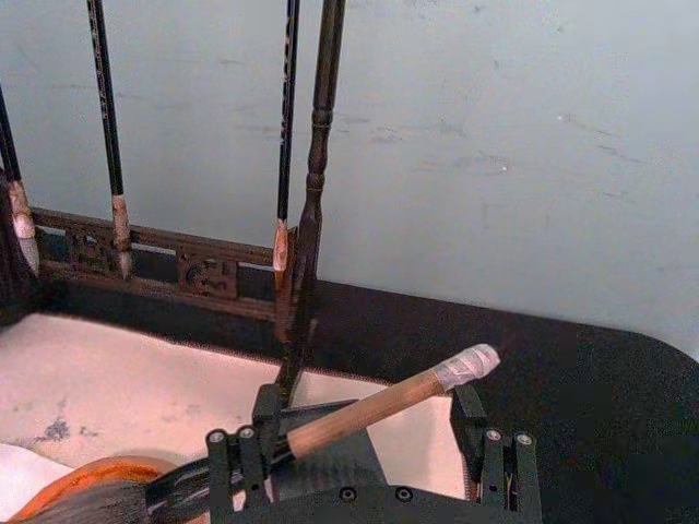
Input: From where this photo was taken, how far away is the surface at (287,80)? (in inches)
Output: About 9.7 inches
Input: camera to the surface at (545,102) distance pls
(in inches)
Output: About 15.2 inches
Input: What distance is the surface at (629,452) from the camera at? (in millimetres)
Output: About 315 millimetres
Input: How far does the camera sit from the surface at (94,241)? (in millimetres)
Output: About 331 millimetres
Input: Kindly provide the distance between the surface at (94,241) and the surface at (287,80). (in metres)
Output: About 0.203 metres
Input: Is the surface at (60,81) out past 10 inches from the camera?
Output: Yes
